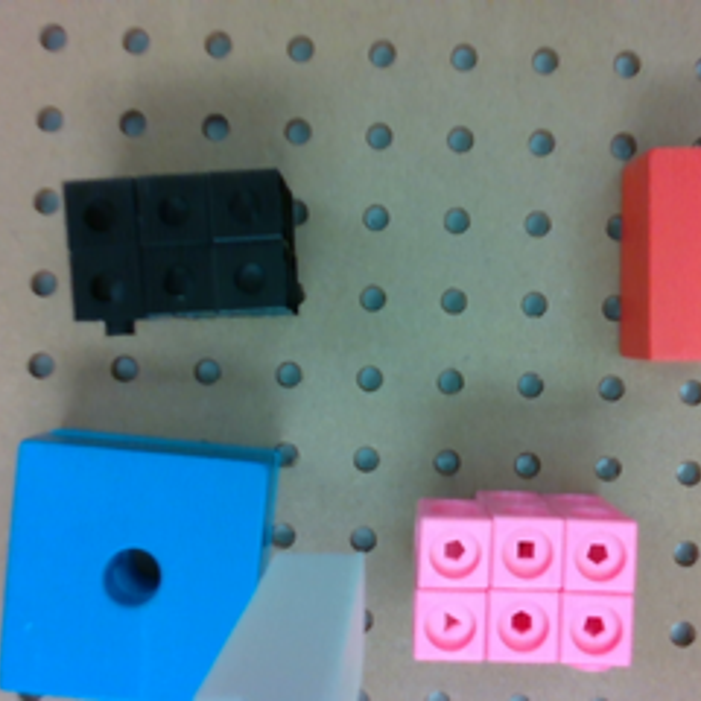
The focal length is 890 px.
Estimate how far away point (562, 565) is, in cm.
24.2
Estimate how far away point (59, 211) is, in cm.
27.9
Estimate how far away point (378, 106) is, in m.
0.280
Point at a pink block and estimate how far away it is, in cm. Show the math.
Location: (451, 620)
Endpoints: (416, 626), (486, 626)
Size in the image = 486 - 416 = 70 px
Physical size: about 1.9 cm
Distance from the camera = focal length * physical size / size in the image = 890 * 1.9 / 70 = 24.2 cm
